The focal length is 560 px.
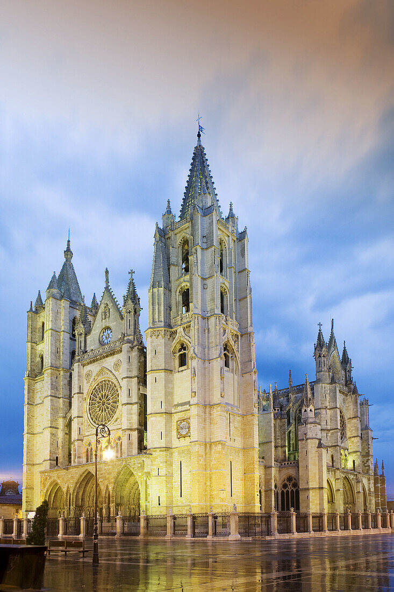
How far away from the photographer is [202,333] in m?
43.5

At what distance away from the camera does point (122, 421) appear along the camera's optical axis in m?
46.0

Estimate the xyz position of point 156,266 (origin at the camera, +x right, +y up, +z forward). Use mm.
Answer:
(-3445, 2550, 47594)

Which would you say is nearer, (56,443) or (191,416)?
(191,416)

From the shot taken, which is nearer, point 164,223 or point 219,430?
point 219,430

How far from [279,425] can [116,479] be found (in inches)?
753

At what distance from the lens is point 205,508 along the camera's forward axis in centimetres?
3944

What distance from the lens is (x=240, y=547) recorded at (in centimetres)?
2688

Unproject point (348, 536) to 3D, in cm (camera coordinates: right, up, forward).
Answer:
(1066, -1698, 3931)

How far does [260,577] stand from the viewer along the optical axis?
1386 centimetres

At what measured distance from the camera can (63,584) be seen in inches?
540

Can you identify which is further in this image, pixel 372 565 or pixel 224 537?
pixel 224 537

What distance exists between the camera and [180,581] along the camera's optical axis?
1366 cm

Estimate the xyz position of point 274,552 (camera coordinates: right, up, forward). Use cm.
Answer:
(310, -1027, 2233)

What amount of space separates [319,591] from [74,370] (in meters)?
43.4

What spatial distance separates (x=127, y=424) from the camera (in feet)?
149

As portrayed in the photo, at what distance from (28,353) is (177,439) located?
77.6ft

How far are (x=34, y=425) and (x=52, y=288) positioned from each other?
14158mm

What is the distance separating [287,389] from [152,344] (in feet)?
74.9

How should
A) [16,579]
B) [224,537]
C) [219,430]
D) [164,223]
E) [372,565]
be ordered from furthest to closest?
[164,223]
[219,430]
[224,537]
[372,565]
[16,579]

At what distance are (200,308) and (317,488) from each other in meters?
19.4

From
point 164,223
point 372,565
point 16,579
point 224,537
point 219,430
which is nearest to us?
point 16,579

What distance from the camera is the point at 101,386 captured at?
50.2 meters
